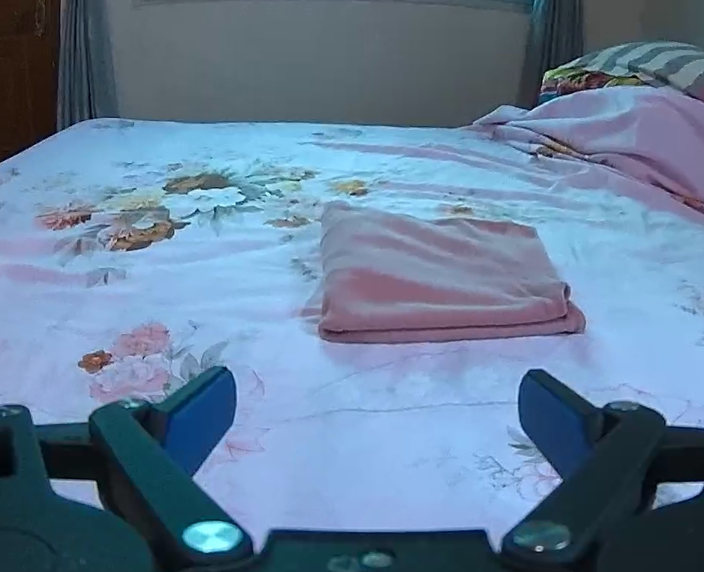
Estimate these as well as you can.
Checking: how far is the flowered bed sheet seen at (17, 276) from the crumpled pink blanket seen at (657, 140)?
[1] 174 centimetres
[2] 101 centimetres
Answer: [2] 101 centimetres
Looking from the camera, how much further away is the crumpled pink blanket seen at (657, 140) than the pink garment seen at (442, 277)?
[1] 18 centimetres
[2] 32 centimetres
[3] 10 centimetres
[4] 6 centimetres
Answer: [2] 32 centimetres
The flowered bed sheet seen at (17, 276) is how far from the camera?
[1] 57 centimetres
[2] 117 centimetres
Answer: [1] 57 centimetres
Distance of point (349, 7) from the lens?
[1] 106 centimetres
[2] 310 centimetres
[3] 62 centimetres
[4] 181 centimetres
Answer: [4] 181 centimetres
How far does the camera sit from point (378, 97)?
[1] 193 centimetres
[2] 110 centimetres
Answer: [1] 193 centimetres
